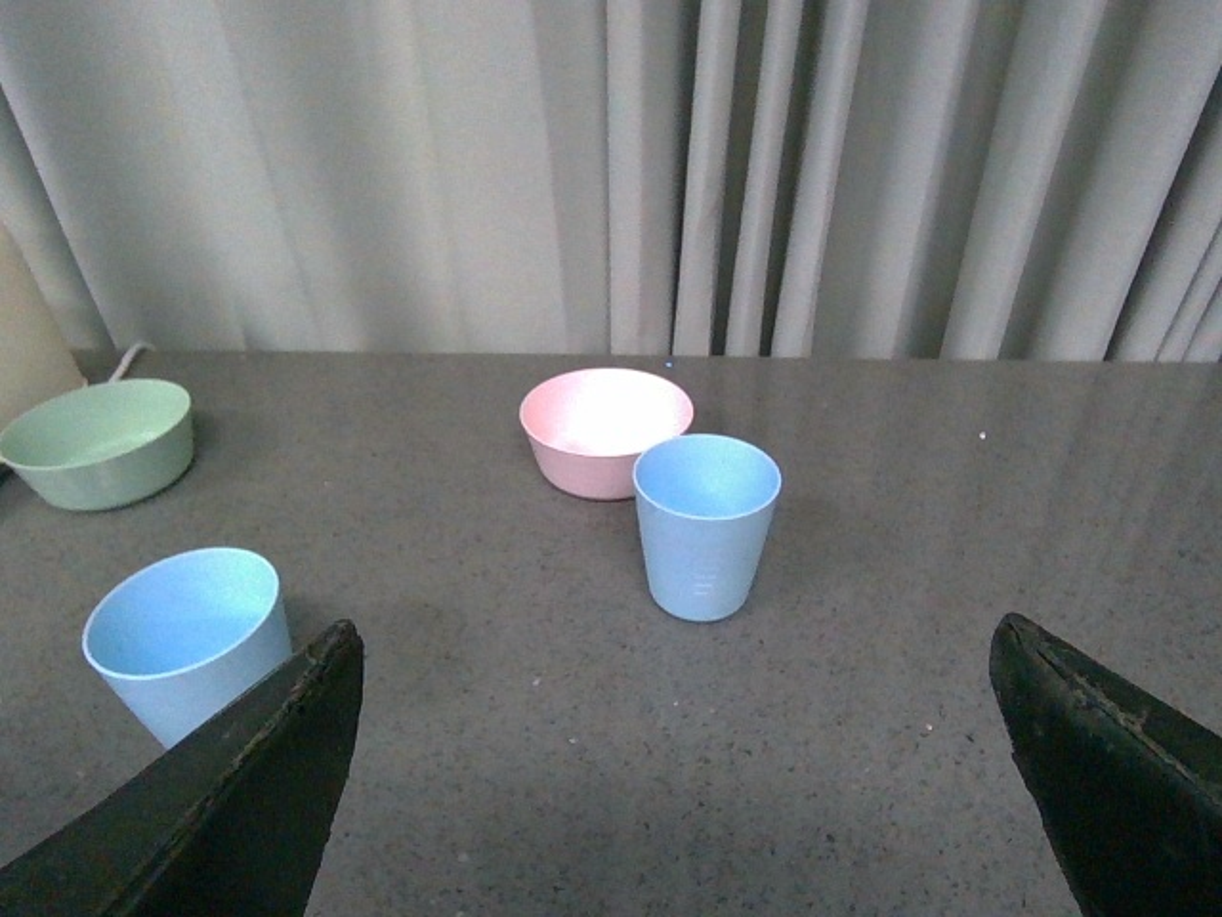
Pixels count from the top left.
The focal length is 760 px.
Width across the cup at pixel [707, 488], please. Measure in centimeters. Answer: Approximately 6.5 centimeters
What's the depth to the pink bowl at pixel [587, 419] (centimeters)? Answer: Approximately 57.5 centimeters
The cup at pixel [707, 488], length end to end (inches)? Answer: Approximately 4.1 inches
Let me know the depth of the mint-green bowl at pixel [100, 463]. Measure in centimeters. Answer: Approximately 48.7 centimeters
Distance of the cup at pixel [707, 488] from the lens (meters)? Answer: Approximately 0.437 meters
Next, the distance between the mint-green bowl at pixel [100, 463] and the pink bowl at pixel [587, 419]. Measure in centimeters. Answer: Approximately 32.6 centimeters
